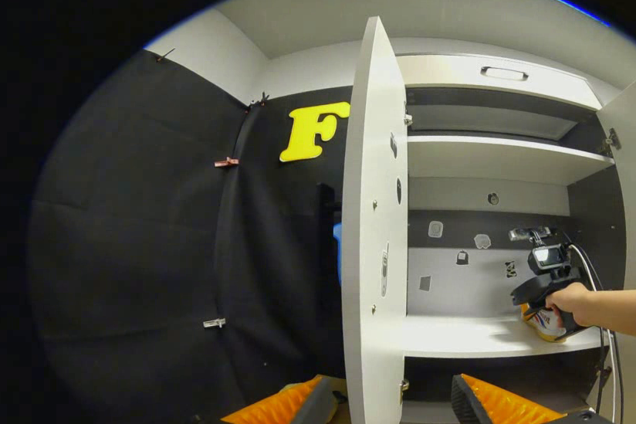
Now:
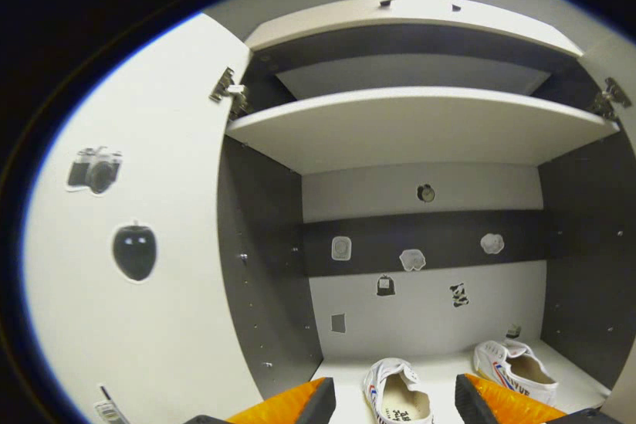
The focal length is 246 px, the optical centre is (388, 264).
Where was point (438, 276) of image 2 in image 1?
[498, 254]
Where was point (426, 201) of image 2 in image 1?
[493, 204]
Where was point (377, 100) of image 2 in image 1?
[484, 142]
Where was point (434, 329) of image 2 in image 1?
[491, 292]
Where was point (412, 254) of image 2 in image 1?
[482, 237]
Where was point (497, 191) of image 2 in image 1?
[539, 201]
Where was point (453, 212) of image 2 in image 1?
[510, 212]
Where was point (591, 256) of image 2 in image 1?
[596, 243]
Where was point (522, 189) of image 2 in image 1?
[556, 201]
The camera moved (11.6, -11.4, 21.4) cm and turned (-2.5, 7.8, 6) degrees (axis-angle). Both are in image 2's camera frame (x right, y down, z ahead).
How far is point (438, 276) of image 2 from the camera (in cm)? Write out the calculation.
Same point in image 1: (498, 254)
Lens distortion: too large to triangulate
Depth by eye ≈ 46.6 cm
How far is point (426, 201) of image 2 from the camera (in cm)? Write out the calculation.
Same point in image 1: (493, 204)
Lens distortion: too large to triangulate
Depth by eye ≈ 44.9 cm
